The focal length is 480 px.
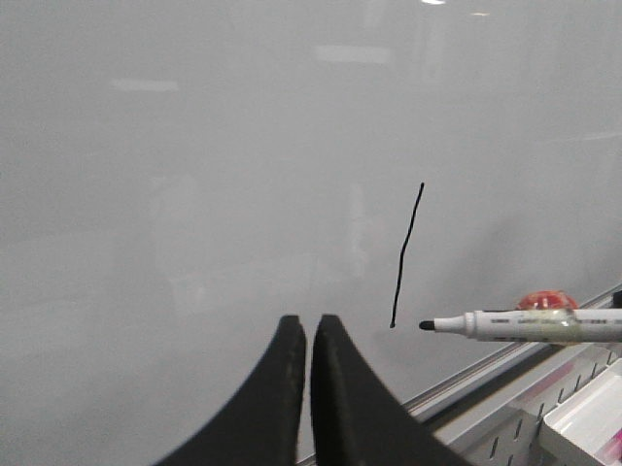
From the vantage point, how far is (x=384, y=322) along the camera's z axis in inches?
10.01

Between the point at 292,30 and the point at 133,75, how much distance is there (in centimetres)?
6.0

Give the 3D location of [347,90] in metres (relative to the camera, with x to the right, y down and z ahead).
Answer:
(0.015, -0.051, 0.197)

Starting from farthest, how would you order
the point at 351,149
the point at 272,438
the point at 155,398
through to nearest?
the point at 351,149 > the point at 155,398 > the point at 272,438

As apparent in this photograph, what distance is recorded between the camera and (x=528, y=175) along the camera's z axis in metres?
0.31

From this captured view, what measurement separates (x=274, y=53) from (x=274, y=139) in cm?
3.1

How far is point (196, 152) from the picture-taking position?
163mm

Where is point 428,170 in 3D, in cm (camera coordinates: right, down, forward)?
(5.9, -2.2, 24.3)

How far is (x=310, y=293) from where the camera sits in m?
0.21

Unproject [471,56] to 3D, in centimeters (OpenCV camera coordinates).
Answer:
(8.0, -7.9, 24.2)

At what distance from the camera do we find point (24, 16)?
0.403 feet

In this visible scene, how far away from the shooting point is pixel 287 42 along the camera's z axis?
0.17m

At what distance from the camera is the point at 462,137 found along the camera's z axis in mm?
255

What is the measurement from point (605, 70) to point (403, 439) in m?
0.37

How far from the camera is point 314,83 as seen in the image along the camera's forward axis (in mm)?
186

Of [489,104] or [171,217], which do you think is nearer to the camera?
[171,217]

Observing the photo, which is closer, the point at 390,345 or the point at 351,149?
the point at 351,149

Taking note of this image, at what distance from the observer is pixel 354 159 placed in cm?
21.0

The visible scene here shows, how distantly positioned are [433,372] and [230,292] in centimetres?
16.9

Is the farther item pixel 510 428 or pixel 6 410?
pixel 510 428

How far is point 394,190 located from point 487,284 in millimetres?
126

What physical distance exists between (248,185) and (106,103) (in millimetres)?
58

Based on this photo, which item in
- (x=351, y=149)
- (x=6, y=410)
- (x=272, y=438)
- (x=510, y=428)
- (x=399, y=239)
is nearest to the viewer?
(x=272, y=438)
